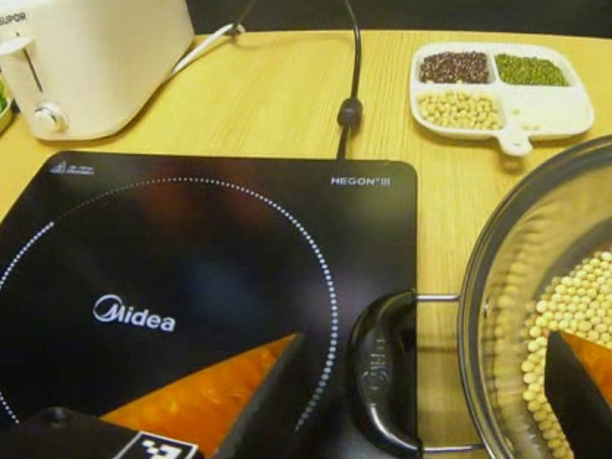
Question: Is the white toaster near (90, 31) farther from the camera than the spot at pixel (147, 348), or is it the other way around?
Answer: the white toaster near (90, 31)

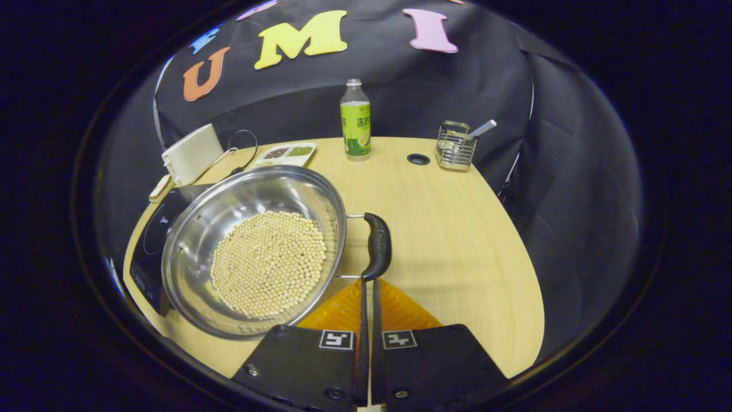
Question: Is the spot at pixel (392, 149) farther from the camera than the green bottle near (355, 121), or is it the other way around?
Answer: the spot at pixel (392, 149)

